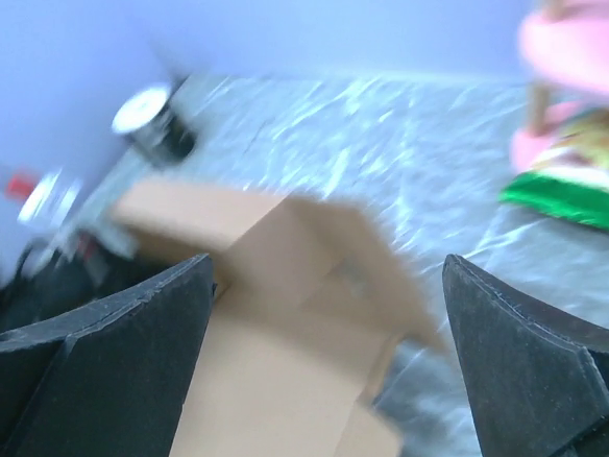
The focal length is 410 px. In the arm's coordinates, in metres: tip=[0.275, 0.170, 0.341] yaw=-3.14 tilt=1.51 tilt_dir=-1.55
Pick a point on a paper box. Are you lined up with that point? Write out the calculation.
Paper box: pixel (316, 307)
Where the gripper would land if it went straight down: (432, 423)
Offset right in the picture ≈ -0.092 m
Offset up in the picture ≈ 0.093 m
Picture right, in the arm's axes = (cos(yaw), sin(yaw)) = (cos(-3.14), sin(-3.14)) = (-1.000, -0.002)
Picture up, in the arm's axes = (-sin(yaw), cos(yaw)) = (0.002, -1.000)
Move = offset right × picture right + offset up × picture up = -0.092 × (-1.000, -0.002) + 0.093 × (0.002, -1.000) = (0.092, -0.093) m
Target = tip + move = (0.275, 0.170) + (0.092, -0.093) = (0.367, 0.077) m
Distance to move = √(0.092² + (-0.093)²) = 0.131 m
Lined up (within 0.02 m)? 0.131 ≥ 0.02, so no
